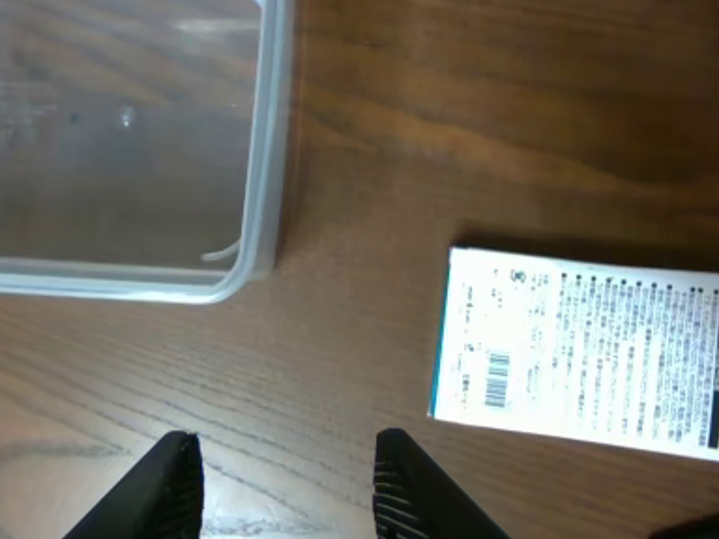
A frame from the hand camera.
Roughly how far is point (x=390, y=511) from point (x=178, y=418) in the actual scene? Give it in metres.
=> Looks like 0.237 metres.
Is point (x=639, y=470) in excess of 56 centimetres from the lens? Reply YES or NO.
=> NO
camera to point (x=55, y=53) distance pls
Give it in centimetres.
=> Somewhere near 31.3 centimetres.
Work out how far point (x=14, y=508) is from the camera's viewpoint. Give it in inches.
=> It's roughly 11.9 inches from the lens.
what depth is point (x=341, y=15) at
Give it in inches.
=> Roughly 12.1 inches from the viewpoint.
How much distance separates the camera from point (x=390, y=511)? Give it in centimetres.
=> Roughly 8.8 centimetres from the viewpoint.
